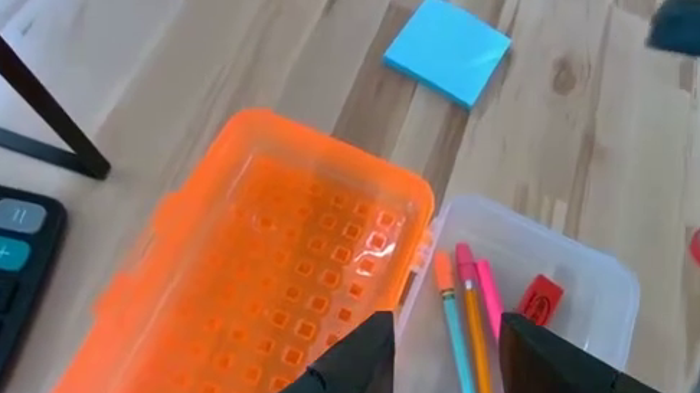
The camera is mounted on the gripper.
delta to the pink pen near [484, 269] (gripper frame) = Right by 3.5 centimetres / down by 5.6 centimetres / forward by 18.1 centimetres
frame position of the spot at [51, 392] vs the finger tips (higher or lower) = Lower
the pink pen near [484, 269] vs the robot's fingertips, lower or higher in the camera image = Higher
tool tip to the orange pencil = 19.5 centimetres
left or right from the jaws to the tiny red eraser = Right
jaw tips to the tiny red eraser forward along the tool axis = 17.7 centimetres
